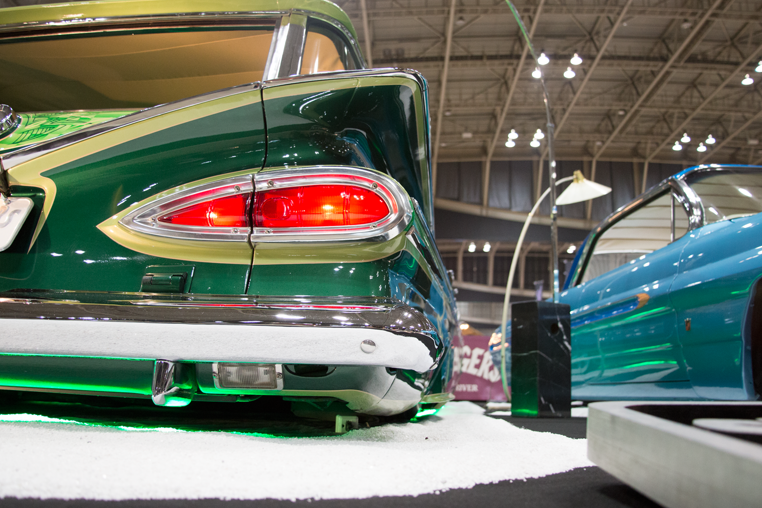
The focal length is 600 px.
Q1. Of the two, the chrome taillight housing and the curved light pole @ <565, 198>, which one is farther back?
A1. The curved light pole

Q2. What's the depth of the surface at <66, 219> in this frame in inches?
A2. 43.9 in

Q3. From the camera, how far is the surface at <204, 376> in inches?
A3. 41.3 in

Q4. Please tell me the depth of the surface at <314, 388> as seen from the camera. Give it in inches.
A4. 42.3 in

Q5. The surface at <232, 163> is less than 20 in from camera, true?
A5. No

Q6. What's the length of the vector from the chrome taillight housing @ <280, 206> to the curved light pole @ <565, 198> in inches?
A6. 108.7 in

